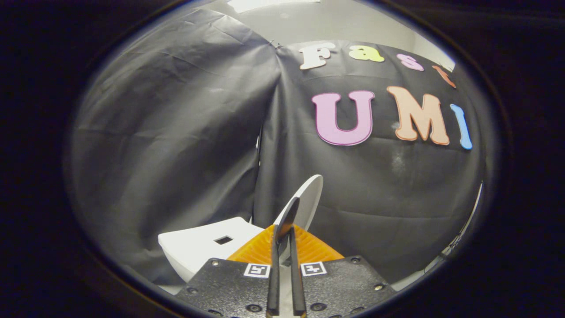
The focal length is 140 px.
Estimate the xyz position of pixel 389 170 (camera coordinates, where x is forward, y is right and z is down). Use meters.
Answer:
(0.463, 0.413, 0.040)

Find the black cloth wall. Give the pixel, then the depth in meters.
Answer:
[176,132], 0.349 meters

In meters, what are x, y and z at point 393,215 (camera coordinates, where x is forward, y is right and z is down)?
(0.401, 0.427, 0.245)

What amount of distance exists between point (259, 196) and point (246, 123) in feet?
1.215

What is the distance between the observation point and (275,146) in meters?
0.665

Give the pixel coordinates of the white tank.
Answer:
(198, 247)

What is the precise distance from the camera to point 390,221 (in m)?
0.400

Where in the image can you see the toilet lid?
(304, 201)

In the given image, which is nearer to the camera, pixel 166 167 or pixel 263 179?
pixel 166 167

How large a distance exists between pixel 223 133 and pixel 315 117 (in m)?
0.462

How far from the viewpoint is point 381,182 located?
1.538 feet

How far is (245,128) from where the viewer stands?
1.945ft

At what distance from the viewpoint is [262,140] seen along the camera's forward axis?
2.159ft

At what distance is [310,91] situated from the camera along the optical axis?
2.417 feet

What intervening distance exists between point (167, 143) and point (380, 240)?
2.880 feet

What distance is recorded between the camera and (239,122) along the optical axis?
0.565 meters

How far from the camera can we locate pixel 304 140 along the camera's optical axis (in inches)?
27.23

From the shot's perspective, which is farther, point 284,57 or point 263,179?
point 284,57

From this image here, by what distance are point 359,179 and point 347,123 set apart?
0.980 feet

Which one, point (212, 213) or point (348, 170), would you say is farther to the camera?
point (348, 170)
